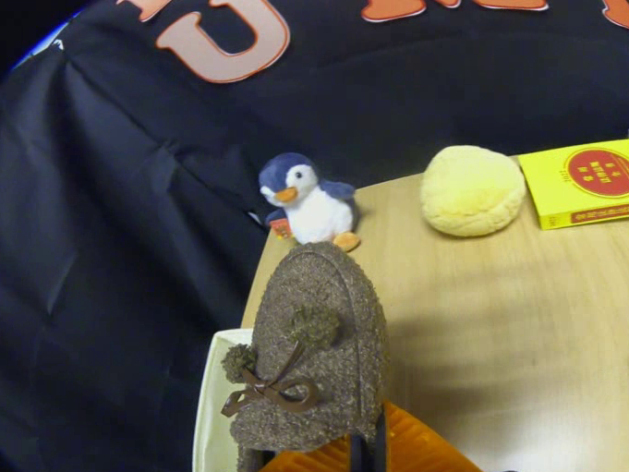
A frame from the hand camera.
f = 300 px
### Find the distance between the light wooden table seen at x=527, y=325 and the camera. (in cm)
29.9 cm

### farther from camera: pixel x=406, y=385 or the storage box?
pixel x=406, y=385

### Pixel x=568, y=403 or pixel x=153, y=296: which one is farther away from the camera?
pixel x=153, y=296

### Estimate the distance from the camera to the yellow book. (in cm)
32.0 cm

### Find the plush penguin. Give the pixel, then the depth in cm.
x=308, y=199, 52.9 cm

